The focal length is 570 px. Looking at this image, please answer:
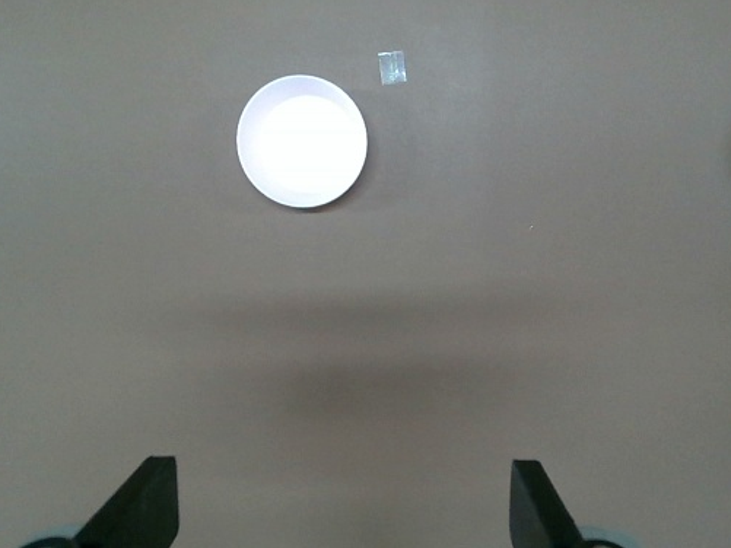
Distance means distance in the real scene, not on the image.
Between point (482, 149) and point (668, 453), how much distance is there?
0.381 meters

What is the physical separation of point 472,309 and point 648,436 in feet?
0.773

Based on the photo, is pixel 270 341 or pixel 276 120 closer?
pixel 276 120

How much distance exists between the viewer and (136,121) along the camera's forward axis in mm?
558

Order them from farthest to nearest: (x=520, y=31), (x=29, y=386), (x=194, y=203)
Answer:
(x=29, y=386) > (x=194, y=203) > (x=520, y=31)

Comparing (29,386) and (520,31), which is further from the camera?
(29,386)

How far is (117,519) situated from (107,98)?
52.9cm

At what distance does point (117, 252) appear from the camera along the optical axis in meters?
0.582

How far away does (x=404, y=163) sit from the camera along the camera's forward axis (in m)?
0.555

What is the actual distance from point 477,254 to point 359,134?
16.7 centimetres

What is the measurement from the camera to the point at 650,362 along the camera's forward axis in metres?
0.579

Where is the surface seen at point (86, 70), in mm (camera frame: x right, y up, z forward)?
(-272, 199, 551)

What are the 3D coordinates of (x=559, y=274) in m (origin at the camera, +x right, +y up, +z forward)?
(0.197, -0.001, 0.567)

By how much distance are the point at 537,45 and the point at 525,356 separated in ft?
1.014

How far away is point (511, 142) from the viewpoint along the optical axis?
1.793 feet

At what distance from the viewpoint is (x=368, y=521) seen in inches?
24.53

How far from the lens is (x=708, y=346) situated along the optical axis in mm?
574

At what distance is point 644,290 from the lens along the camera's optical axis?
0.566m

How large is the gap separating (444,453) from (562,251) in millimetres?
247

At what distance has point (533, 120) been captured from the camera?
0.542 metres

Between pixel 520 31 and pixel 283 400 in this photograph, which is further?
pixel 283 400

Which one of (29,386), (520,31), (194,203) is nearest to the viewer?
(520,31)

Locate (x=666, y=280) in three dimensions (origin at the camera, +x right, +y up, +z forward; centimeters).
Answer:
(30.6, -0.7, 56.4)
